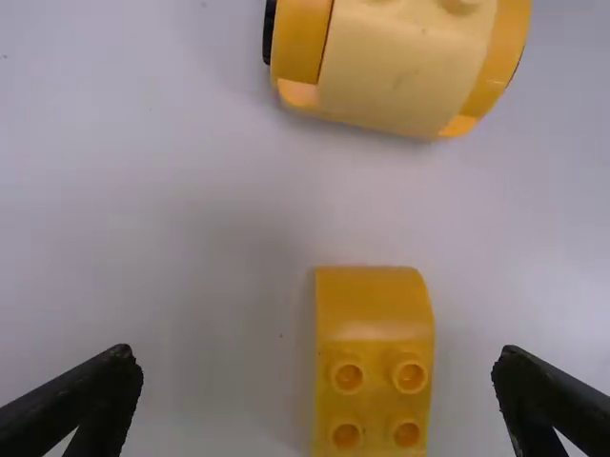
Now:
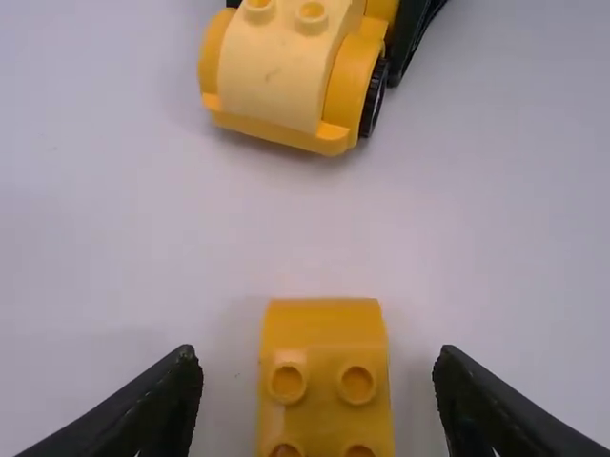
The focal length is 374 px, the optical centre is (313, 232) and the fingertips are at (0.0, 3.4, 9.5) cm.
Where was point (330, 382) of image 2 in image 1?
[385, 371]
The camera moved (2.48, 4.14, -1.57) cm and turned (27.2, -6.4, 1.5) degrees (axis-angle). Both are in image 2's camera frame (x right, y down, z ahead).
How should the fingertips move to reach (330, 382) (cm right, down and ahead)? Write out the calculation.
Match in image 1: (385, 371)
Lens distortion: small
Corrected for the turn = (385, 371) rotated by (-27.2, 6.4, -1.5) degrees = (477, 650)
Disparity in y = 650 − 382 = 268 px
Pixels from centre = 650 − 232 = 418 px
Depth = (focal length × move down − pixels from centre × move ahead) / disparity = (374 × 4.14 − 418 × (-1.57)) / 268 = (1548.36 − (-656.26)) / 268 = 2204.62 / 268 = 8.2 cm
Right of the camera = (x − centre x) × depth / focal length = (330 − 313) × 8.2 / 374 = 0.4 cm
Down from the camera = (y − centre y) × depth / focal length = (382 − 232) × 8.2 / 374 = 3.3 cm
From the fingertips = (right, down, depth) − fingertips = (0.4, 3.3, 8.2) − (0.0, 3.4, 9.5) = (0.4, -0.1, -1.3) cm
Would the fingertips close on that exact spot? yes
